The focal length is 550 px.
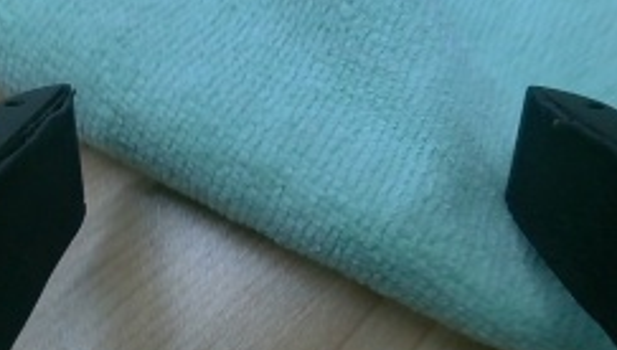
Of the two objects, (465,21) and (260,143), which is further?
(465,21)

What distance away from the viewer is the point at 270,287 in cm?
11.1

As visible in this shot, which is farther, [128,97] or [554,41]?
[554,41]

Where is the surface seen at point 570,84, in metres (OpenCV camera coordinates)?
(0.054, -0.019, 0.118)

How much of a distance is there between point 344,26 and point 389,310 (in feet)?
0.190

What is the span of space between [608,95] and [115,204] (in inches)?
4.19

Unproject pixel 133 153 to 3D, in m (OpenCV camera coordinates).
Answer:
(-0.034, -0.004, 0.105)

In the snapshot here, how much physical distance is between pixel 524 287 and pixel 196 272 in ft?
0.197

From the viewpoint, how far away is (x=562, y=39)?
125 mm

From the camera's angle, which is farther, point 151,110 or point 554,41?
point 554,41

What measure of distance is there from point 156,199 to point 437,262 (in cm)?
5.8

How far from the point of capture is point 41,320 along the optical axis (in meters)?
0.107

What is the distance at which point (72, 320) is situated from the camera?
10.7cm

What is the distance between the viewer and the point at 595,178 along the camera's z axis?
8.2 centimetres

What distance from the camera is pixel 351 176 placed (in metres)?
0.100

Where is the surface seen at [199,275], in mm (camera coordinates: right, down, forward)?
(-22, 20, 112)

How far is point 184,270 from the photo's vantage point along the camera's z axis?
112mm

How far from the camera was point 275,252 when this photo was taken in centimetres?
11.4

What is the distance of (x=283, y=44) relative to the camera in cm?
11.2

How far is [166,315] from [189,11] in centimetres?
6.2
